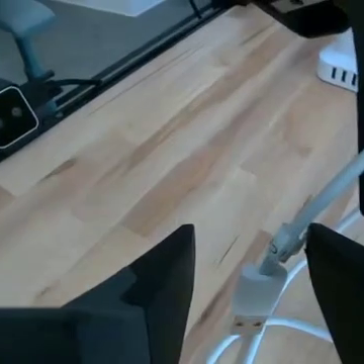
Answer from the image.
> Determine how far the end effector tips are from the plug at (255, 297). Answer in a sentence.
From the fingertips, the distance to the plug at (255, 297) comes to 19 millimeters.
